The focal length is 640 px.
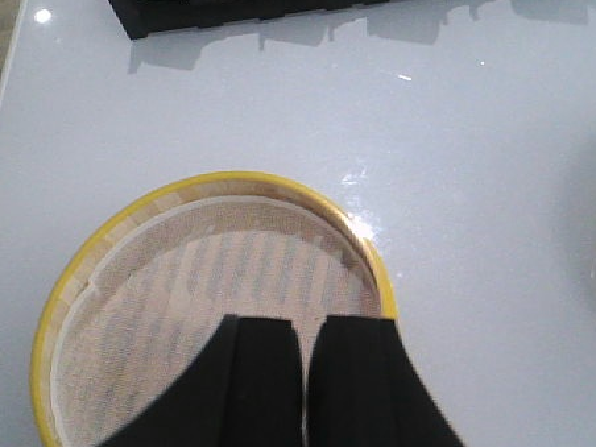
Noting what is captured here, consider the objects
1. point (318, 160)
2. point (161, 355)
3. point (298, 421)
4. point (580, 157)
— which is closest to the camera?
point (298, 421)

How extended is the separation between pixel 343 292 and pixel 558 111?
218mm

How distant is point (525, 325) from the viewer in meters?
0.409

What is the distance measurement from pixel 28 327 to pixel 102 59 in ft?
0.844

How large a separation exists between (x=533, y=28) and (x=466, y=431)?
0.326 m

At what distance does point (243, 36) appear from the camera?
580 mm

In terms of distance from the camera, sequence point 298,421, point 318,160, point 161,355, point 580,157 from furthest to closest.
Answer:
point 318,160, point 580,157, point 161,355, point 298,421

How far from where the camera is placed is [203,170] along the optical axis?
1.700ft

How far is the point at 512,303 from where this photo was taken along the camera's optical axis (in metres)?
0.418

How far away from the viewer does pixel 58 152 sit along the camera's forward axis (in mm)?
555

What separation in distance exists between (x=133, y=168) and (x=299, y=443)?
0.474 m

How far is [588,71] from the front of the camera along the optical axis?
0.493m

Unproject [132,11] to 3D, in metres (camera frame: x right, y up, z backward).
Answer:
(-0.147, 0.189, -0.579)

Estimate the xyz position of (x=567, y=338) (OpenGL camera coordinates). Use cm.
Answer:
(16.7, -7.1, -40.0)

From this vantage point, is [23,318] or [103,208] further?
[103,208]

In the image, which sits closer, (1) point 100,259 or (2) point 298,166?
(1) point 100,259

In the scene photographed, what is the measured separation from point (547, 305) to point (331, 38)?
289 millimetres

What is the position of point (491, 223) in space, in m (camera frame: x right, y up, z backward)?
(0.134, 0.000, -0.448)

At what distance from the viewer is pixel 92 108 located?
57.2cm

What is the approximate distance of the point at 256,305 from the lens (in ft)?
1.404

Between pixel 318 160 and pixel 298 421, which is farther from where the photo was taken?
pixel 318 160

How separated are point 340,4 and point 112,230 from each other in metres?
0.288

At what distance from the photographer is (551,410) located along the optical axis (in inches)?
15.05
